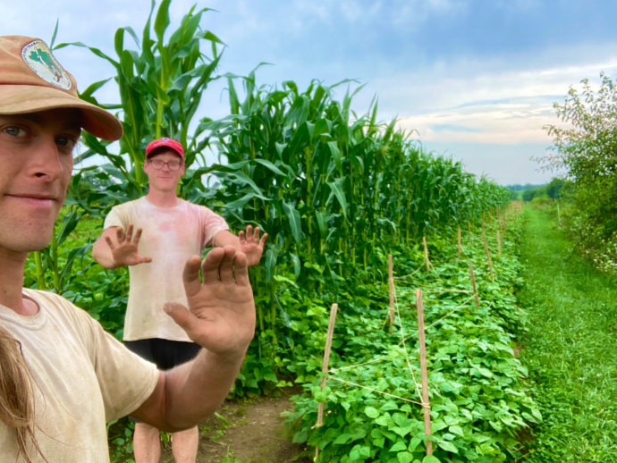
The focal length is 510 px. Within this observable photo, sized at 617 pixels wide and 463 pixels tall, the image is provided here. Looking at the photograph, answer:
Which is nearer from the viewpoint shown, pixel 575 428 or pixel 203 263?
pixel 203 263

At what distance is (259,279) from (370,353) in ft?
4.02

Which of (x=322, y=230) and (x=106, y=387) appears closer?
(x=106, y=387)

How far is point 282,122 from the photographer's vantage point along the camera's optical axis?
4699mm

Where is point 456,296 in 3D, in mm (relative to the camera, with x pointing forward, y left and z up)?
(6722, -1943, -852)

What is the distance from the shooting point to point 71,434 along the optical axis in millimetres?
926

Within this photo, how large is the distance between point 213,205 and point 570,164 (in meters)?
13.5

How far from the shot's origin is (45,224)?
943mm

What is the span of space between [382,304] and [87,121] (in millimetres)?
5920

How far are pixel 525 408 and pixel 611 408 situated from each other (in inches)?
42.3

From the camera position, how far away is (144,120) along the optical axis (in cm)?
349

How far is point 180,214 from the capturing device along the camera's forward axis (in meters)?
2.87

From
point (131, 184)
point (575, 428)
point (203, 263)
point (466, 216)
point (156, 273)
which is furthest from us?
point (466, 216)

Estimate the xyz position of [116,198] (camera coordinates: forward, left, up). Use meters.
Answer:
(3.42, 1.27, 0.22)

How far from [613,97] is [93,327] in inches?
605

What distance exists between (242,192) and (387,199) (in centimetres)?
473

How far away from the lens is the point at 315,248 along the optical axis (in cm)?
569

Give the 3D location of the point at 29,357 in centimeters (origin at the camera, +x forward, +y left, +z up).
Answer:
(92, 50, -23)

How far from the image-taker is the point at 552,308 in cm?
759

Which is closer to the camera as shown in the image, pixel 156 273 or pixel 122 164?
pixel 156 273

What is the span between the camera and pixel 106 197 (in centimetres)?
341

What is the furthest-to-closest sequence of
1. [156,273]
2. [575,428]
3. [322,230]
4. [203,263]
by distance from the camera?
[322,230] → [575,428] → [156,273] → [203,263]

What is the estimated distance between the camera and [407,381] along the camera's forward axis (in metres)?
3.53
